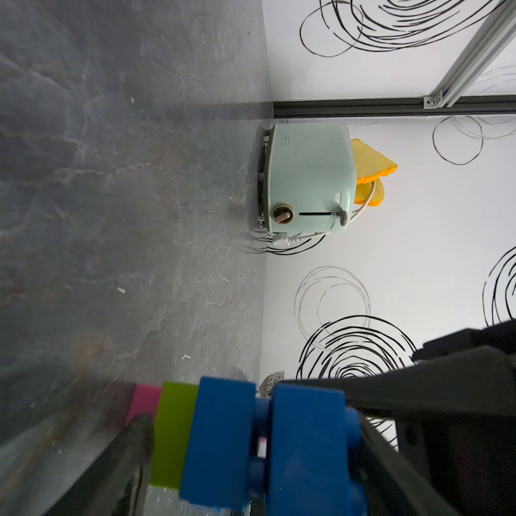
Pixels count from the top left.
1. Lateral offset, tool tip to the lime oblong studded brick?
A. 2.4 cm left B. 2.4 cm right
A
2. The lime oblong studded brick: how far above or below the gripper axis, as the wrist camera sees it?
0.1 cm up
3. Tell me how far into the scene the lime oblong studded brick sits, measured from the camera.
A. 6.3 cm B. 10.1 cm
B
